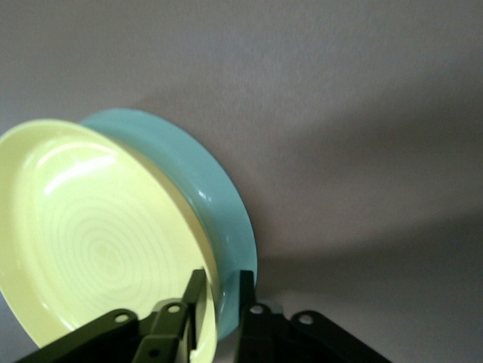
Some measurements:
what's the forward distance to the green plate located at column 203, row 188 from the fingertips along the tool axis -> 0.9 cm
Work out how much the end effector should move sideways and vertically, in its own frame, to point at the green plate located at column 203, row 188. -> 1.2 cm left / 5.6 cm up
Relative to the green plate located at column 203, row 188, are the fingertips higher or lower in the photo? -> lower
